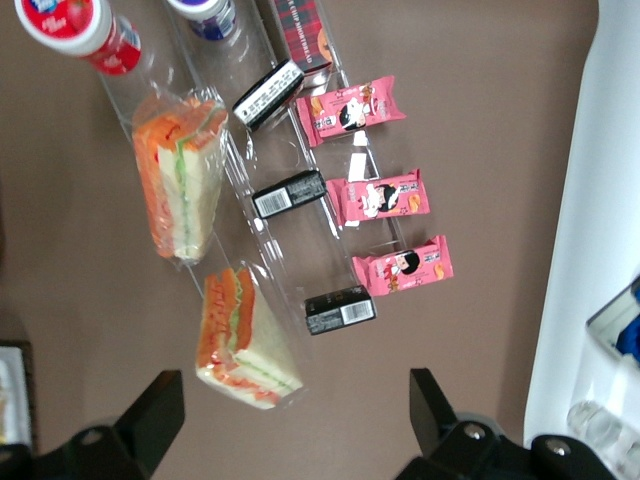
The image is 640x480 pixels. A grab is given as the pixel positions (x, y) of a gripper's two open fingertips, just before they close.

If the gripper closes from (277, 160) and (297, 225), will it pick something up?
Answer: Yes

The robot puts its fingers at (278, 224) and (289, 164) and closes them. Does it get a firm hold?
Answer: Yes

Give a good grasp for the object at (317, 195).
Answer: [[260, 225], [316, 162]]

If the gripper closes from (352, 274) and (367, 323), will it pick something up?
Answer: Yes

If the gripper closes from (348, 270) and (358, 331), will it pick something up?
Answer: Yes

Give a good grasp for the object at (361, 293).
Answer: [[325, 276], [347, 334]]

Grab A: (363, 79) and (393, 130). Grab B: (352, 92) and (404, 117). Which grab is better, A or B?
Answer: A

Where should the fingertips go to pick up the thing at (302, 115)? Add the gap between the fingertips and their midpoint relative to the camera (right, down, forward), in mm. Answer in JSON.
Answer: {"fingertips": [[352, 142], [370, 74]], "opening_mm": 83, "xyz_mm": [46, -162, 474]}

